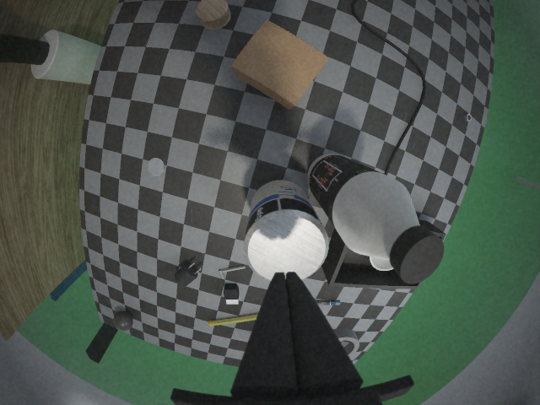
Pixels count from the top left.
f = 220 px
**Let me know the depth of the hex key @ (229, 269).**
315 millimetres

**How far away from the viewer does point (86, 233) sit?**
300 millimetres

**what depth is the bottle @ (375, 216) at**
125 millimetres

